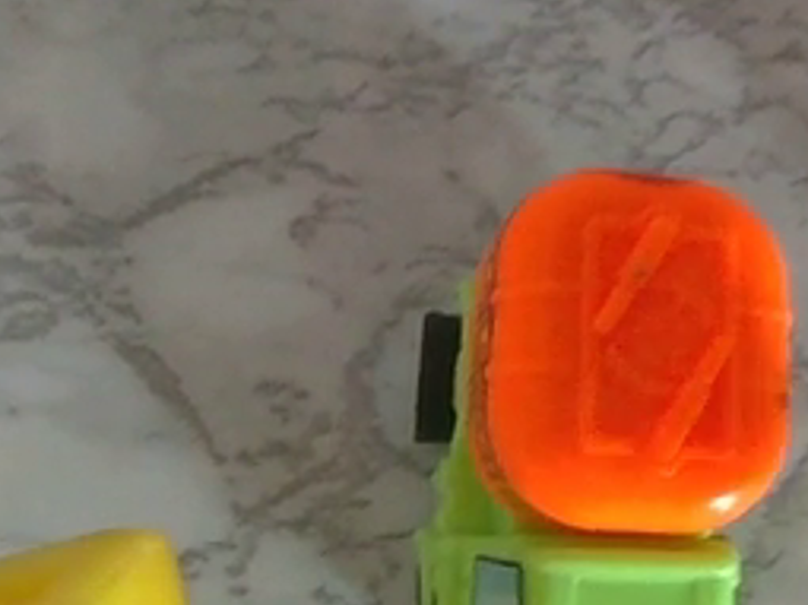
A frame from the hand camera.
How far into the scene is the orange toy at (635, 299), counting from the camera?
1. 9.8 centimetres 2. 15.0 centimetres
1
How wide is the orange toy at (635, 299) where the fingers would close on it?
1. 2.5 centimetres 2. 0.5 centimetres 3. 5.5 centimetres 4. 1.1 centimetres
1
